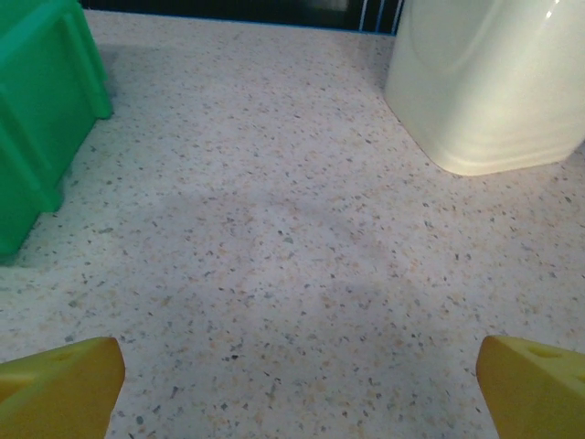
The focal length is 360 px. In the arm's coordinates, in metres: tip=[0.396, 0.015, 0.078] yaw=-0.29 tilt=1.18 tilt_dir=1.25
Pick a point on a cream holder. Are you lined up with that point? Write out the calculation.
Cream holder: at (494, 82)
Spot straight below the gripper: (287, 419)
Gap right in the image ≈ 0.108 m
Gap up in the image ≈ 0.150 m
Image right, in the arm's axes = (cos(yaw), sin(yaw)) = (cos(-0.29), sin(-0.29)) = (0.958, -0.286)
Image up, in the arm's axes = (-sin(yaw), cos(yaw)) = (0.286, 0.958)
Move = gap right × image right + gap up × image up = 0.108 × (0.958, -0.286) + 0.150 × (0.286, 0.958) = (0.146, 0.113) m
New position = tip + move = (0.396, 0.015) + (0.146, 0.113) = (0.542, 0.128) m
Distance to move = √(0.146² + 0.113²) = 0.185 m
Lined up (within 0.02 m)? 0.185 ≥ 0.02, so no
